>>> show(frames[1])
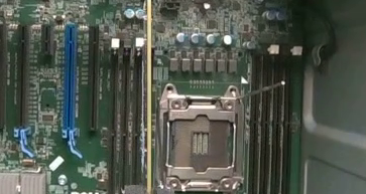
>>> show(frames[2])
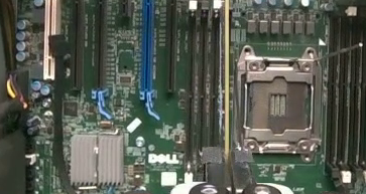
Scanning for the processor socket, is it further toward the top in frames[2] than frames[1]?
yes
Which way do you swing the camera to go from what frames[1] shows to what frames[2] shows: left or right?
left
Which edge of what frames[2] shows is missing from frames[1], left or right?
left
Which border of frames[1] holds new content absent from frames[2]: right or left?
right
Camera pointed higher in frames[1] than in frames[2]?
yes
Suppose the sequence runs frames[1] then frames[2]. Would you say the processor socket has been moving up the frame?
yes
